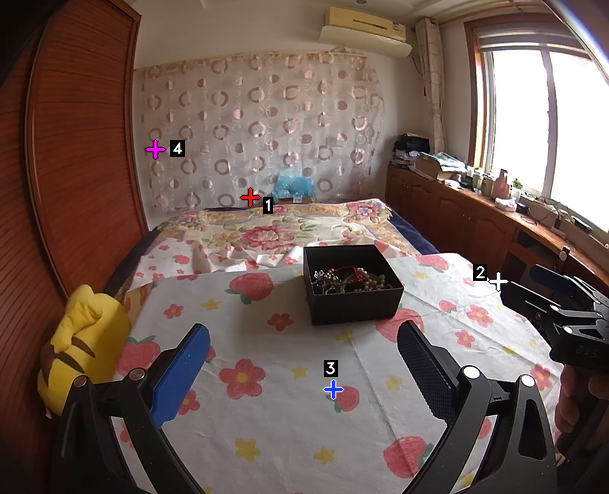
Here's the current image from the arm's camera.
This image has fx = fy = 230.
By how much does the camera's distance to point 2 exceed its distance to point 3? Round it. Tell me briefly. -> Behind point 3, at a greater camera distance, sits point 2, by 34 inches.
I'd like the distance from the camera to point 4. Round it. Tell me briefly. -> In this image, the depth of point 4 is roughly 65 inches.
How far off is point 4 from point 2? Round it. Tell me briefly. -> In the real scene, point 2 and point 4 are separated by 113 inches, point to point.
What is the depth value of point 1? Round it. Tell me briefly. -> Point 1 sits 83 inches from the camera.
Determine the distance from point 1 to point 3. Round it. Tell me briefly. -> The distance separating point 1 and point 3 is roughly 82 inches.
